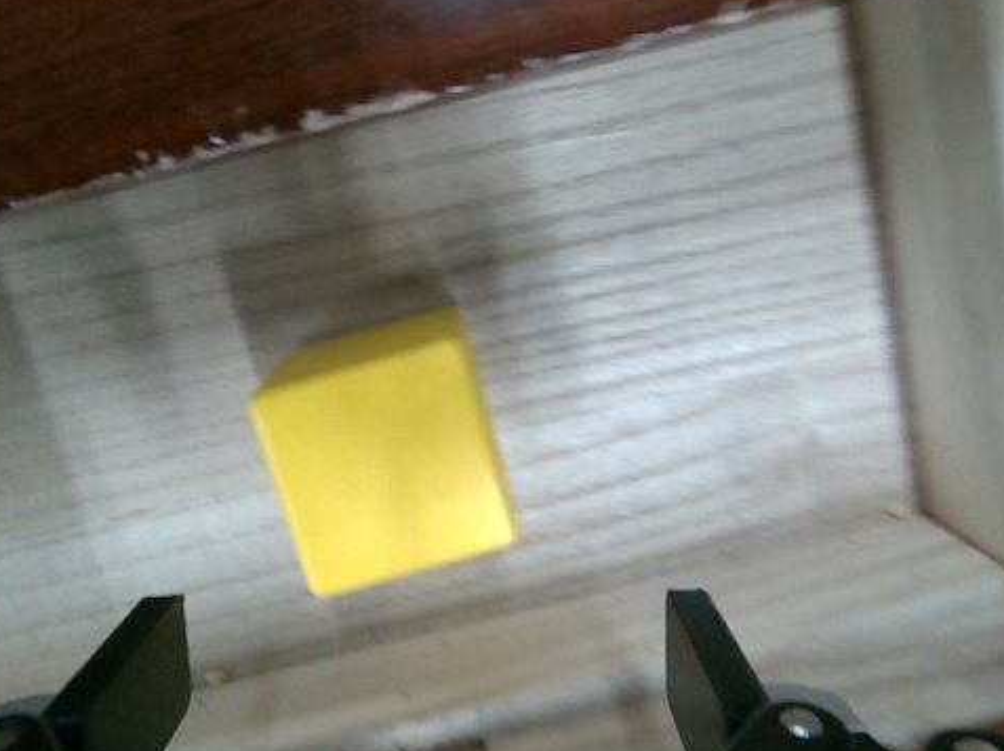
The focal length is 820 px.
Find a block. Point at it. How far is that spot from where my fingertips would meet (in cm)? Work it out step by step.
Where the fingertips would meet: at (427, 606), depth ≈ 16.4 cm
Block: at (386, 453), depth ≈ 17.4 cm
Forward = object depth - fingertip depth = 17.4 - 16.4 = 1.0 cm
Right of the fingertips ≈ -0.9 cm
Down from the fingertips ≈ -2.9 cm
Distance = sqrt(forward^2 + right^2 + down^2) = sqrt(1.0^2 + (-0.9)^2 + (-2.9)^2) = 3.2 cm
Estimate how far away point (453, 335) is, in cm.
17.6
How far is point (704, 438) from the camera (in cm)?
22.8
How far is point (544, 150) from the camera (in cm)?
21.4
